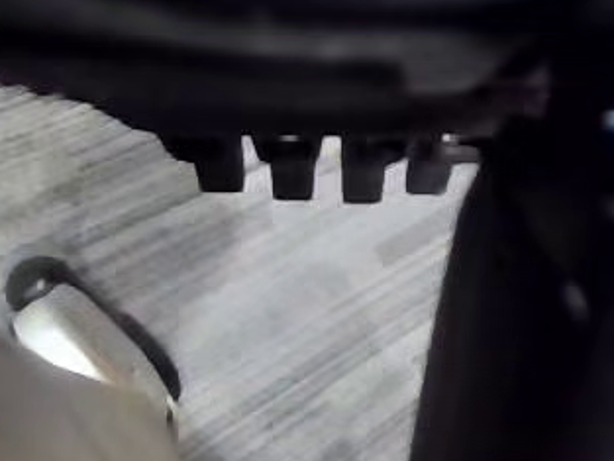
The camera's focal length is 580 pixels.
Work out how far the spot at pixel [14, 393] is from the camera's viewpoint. Roughly 11.4 cm.
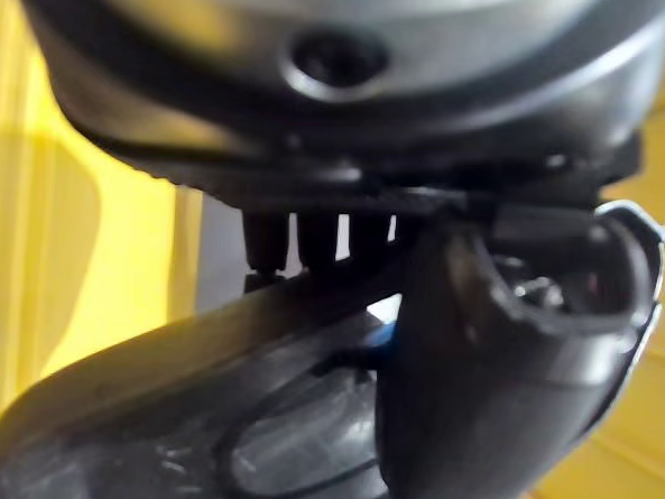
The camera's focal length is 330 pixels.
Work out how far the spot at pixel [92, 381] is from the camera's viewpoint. Roughly 7.3 cm.
